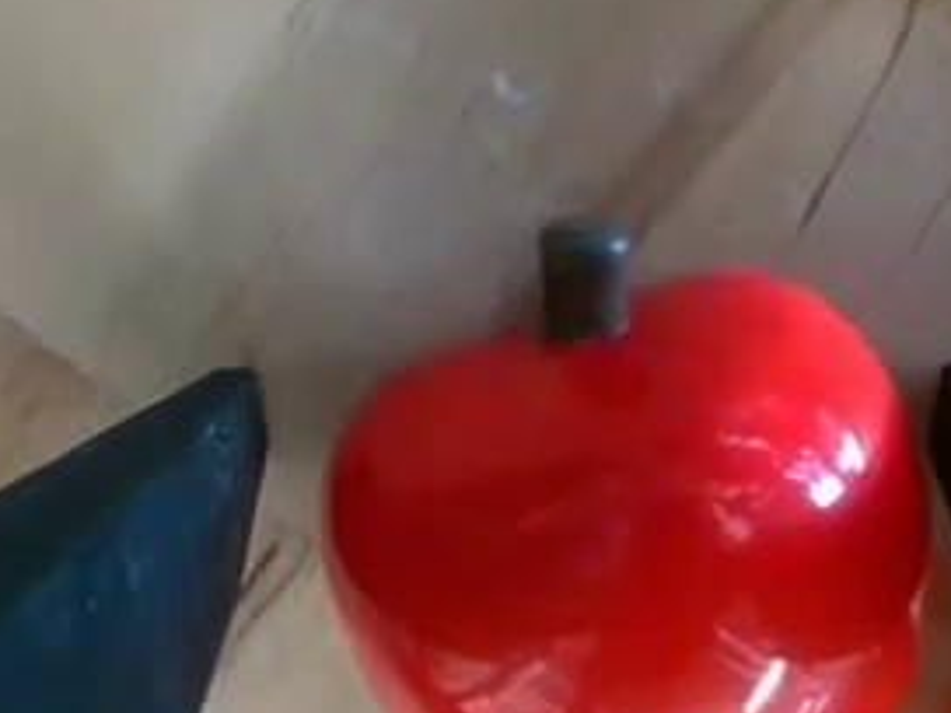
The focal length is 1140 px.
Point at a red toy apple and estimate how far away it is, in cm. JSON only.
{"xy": [631, 501], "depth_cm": 8.3}
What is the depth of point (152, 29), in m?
0.095
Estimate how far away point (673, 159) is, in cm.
9.9
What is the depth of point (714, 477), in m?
0.083
